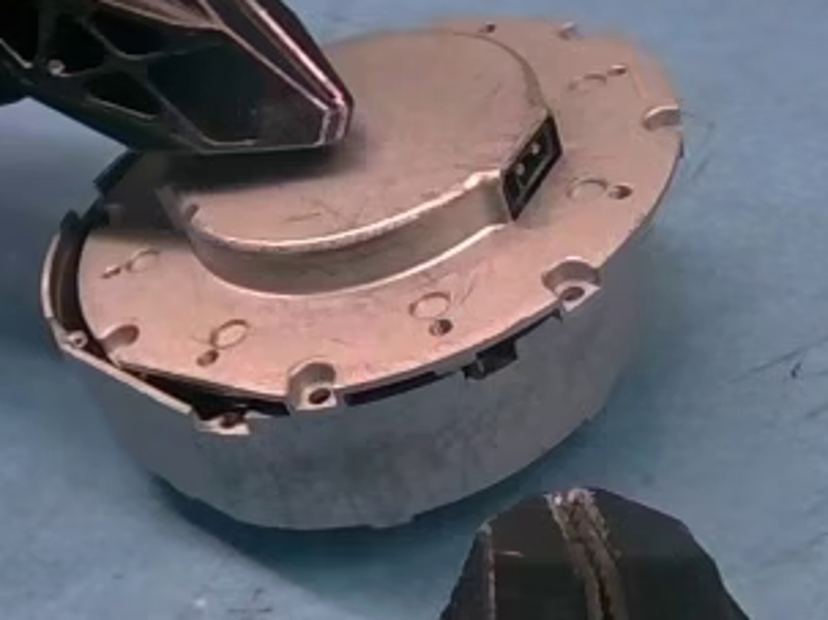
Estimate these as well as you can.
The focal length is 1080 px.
Is the motor housing over 4.8 inches wide?
No.
The lid is the goal: which vertical direction on screen gets the motor housing there?
Up.
